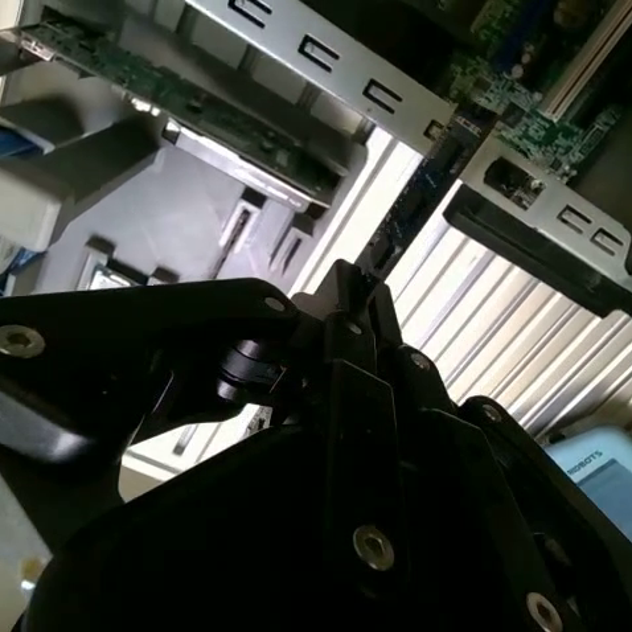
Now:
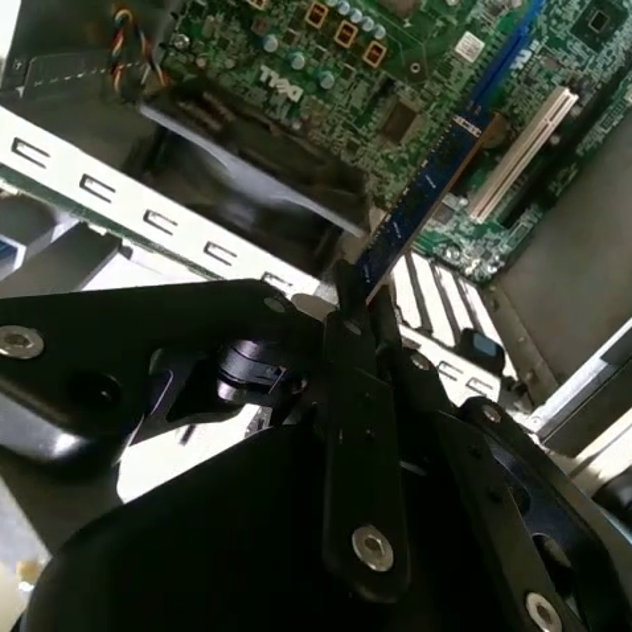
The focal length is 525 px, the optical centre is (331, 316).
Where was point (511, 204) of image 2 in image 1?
[587, 102]
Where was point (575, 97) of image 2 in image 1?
out of view
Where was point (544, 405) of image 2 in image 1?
out of view
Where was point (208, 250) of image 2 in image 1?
[304, 51]
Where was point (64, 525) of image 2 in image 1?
on the gripper
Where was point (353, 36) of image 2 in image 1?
out of view
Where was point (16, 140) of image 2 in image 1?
out of view
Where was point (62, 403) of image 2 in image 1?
on the gripper
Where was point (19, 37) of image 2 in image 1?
out of view
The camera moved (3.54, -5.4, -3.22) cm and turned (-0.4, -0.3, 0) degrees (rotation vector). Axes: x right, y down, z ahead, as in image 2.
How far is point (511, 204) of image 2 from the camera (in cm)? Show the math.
In image 1: (587, 102)
Lens distortion: small
Without the rotation = (587, 102) rotated by (0.4, 0.3, 0) degrees = (591, 97)
Disparity in y = 97 - 204 = -107 px
Pixels from centre = 97 - 316 = -219 px
Depth = (focal length * move down - pixels from centre * move ahead) / disparity = (525 * (-5.4) - (-219) * (-3.22)) / (-107) = (-2835 - 705.18) / (-107) = -3540.18 / (-107) = 33.1 cm
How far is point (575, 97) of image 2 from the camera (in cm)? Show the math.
In image 1: out of view, so can't triangulate
Depth by eye ≈ 28.5 cm
